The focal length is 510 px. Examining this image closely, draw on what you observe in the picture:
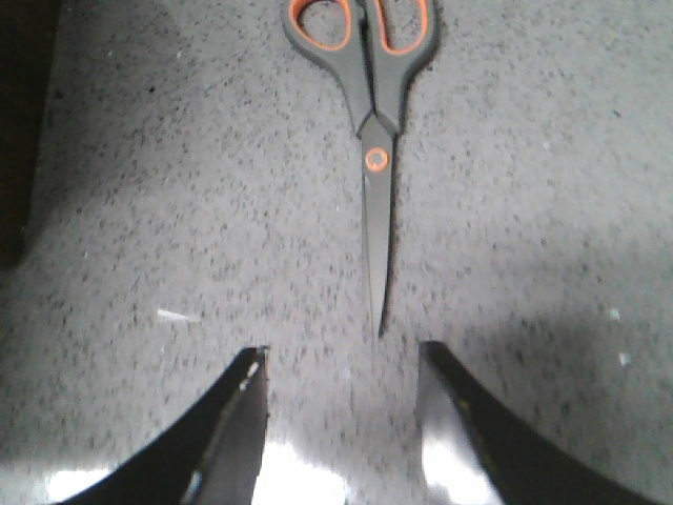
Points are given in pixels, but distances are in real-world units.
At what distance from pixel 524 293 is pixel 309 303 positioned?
9.6 centimetres

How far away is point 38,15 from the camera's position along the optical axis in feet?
0.94

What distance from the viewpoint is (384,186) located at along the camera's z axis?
9.60 inches

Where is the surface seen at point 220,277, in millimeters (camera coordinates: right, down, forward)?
(-58, 17, 248)

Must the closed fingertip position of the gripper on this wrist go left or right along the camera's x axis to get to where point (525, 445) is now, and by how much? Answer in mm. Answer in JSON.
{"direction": "right", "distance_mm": 26}

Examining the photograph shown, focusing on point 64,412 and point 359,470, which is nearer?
point 359,470

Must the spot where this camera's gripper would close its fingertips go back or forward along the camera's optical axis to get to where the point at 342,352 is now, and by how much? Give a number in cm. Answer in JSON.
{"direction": "forward", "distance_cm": 11.3}

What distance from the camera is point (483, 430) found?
0.08 metres

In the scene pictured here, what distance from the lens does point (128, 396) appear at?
23.7 cm

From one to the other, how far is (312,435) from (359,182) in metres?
0.12

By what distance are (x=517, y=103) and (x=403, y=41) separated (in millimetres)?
67

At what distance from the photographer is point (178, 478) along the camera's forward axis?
6.8 centimetres

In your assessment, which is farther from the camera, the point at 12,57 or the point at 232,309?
the point at 12,57

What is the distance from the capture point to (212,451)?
74 mm

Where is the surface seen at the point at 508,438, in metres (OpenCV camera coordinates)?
(0.025, 0.029, 0.077)

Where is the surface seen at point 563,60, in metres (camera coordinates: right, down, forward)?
(0.110, -0.090, 0.258)

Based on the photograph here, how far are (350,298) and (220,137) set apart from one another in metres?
0.11

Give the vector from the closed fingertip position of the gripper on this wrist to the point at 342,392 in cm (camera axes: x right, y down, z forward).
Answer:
(0.0, 3.4, 10.8)

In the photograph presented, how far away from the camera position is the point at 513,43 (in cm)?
26.4

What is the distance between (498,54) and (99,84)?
21.6cm

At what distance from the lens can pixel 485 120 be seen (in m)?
0.25

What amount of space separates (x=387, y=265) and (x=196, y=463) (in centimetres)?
17.3

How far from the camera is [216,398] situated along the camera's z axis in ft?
0.30

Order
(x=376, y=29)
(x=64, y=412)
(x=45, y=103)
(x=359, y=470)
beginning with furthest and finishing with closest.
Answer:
(x=45, y=103), (x=376, y=29), (x=64, y=412), (x=359, y=470)

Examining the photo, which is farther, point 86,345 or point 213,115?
point 213,115

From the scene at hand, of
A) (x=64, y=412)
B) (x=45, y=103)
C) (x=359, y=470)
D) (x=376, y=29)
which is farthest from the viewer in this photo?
(x=45, y=103)

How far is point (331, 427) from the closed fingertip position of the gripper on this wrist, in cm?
11.6
